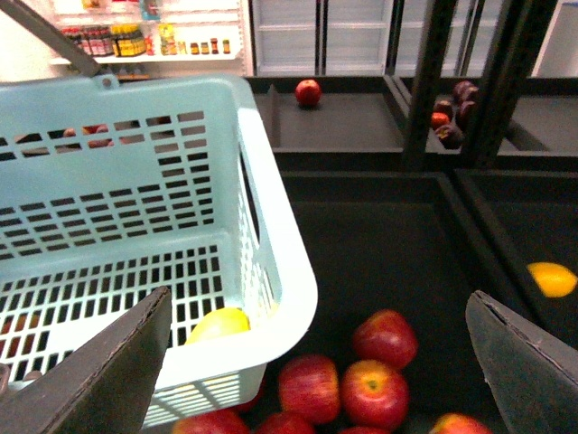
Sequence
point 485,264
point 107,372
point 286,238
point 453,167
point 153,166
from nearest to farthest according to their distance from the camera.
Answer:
point 107,372 < point 286,238 < point 153,166 < point 485,264 < point 453,167

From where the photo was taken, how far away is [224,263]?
414 millimetres

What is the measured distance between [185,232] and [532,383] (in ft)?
1.319

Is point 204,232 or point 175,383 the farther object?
point 204,232

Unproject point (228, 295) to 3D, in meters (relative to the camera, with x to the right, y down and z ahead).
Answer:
(-0.065, 0.079, 0.386)

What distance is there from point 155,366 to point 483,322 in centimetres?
8.4

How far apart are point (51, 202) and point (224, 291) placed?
20.6 centimetres

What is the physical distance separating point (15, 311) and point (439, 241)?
2.350ft

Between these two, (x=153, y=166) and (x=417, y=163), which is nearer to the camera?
(x=153, y=166)

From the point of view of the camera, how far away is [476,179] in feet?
2.755

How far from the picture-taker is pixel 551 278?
61.8 cm

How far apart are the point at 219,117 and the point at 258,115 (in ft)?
0.245

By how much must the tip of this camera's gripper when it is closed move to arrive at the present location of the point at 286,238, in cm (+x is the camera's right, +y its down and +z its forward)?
(-0.9, -1.3, 10.9)

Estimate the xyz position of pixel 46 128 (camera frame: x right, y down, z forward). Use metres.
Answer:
(-0.224, -0.085, 0.329)

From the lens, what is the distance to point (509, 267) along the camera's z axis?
601 mm

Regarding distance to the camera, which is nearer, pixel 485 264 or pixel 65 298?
pixel 65 298

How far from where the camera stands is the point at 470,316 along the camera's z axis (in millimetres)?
99

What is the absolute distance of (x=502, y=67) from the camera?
2.334 ft

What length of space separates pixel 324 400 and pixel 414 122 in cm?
62.1

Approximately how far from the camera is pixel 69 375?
66 millimetres

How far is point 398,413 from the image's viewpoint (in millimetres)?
401

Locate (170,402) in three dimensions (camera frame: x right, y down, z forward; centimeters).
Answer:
(-8.4, 12.7, 25.0)

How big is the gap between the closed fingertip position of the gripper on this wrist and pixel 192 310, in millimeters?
307

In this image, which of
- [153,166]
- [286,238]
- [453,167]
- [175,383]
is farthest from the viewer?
[453,167]

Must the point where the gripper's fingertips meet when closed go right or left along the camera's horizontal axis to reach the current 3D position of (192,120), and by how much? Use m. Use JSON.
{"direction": "left", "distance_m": 0.102}

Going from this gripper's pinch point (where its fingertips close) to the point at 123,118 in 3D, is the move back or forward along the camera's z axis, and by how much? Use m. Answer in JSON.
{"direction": "forward", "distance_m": 0.239}

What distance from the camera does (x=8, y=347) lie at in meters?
0.357
